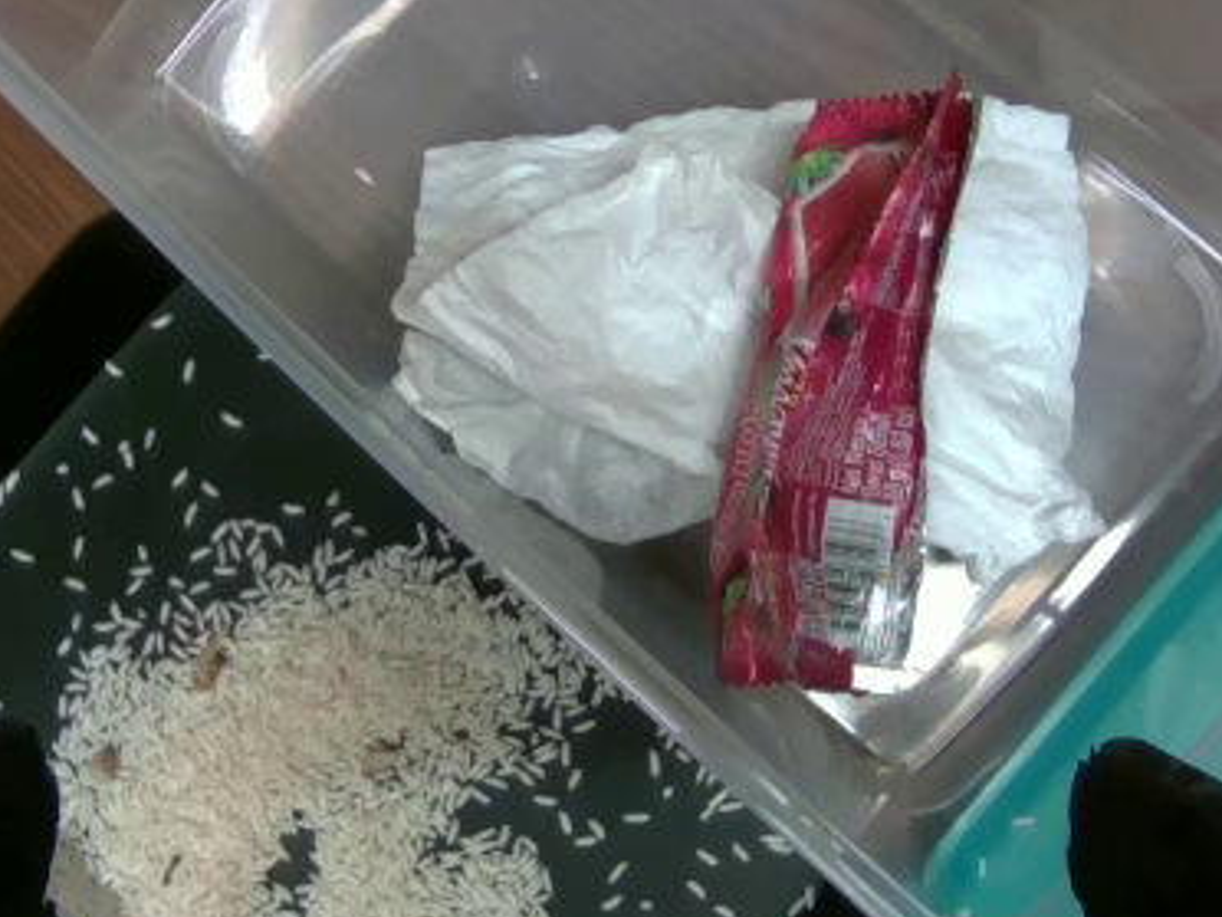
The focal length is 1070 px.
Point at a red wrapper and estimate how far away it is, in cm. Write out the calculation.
Location: (816, 530)
Opposite edges: (801, 682), (870, 101)
Size in pixels = sqrt((870 - 801)^2 + (682 - 101)^2) = 585 px
Real size: about 12.5 cm
Depth = focal length * real size / size in pixels = 1070 * 12.5 / 585 = 22.9 cm
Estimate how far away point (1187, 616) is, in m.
0.271
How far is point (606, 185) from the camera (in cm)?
24.1
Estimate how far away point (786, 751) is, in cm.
22.8
